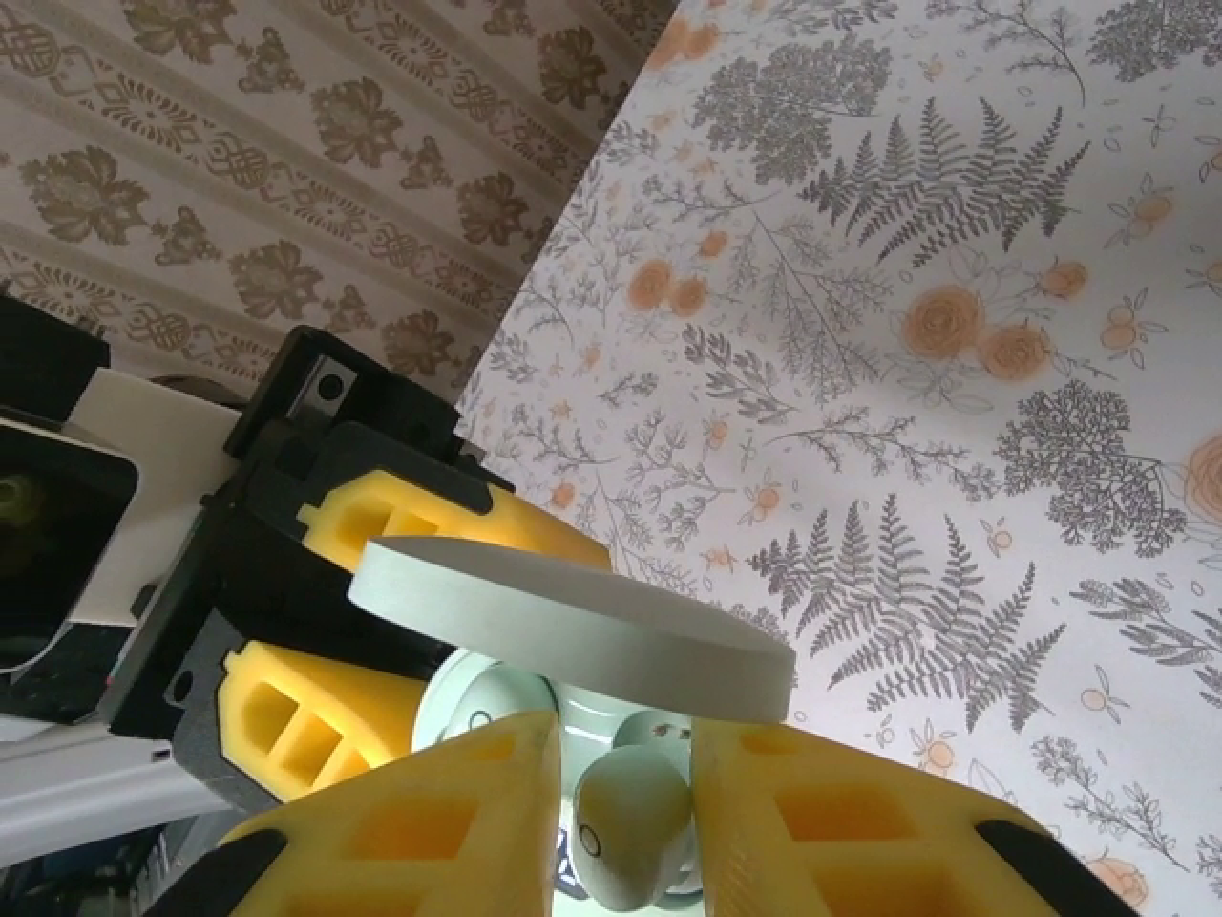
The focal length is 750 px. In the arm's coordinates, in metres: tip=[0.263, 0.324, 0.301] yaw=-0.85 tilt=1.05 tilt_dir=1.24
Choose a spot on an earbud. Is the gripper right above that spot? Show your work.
Earbud: pixel (631, 839)
Where the gripper would land: (626, 742)
Error right in the image: about 0.002 m
Error up in the image: about -0.011 m
Image right, in the arm's axes = (cos(yaw), sin(yaw)) = (cos(-0.85), sin(-0.85)) = (0.660, -0.751)
Image up, in the arm's axes = (-sin(yaw), cos(yaw)) = (0.751, 0.660)
Move = error right * image right + error up * image up = 0.002 * (0.660, -0.751) + (-0.011) * (0.751, 0.660) = (-0.007, -0.009) m
Goal = tip + move = (0.263, 0.324) + (-0.007, -0.009) = (0.256, 0.315) m
Length of the move = sqrt((-0.007)^2 + (-0.009)^2) = 0.011 m
Lined up (within 0.02 m)? 0.011 < 0.02, so yes
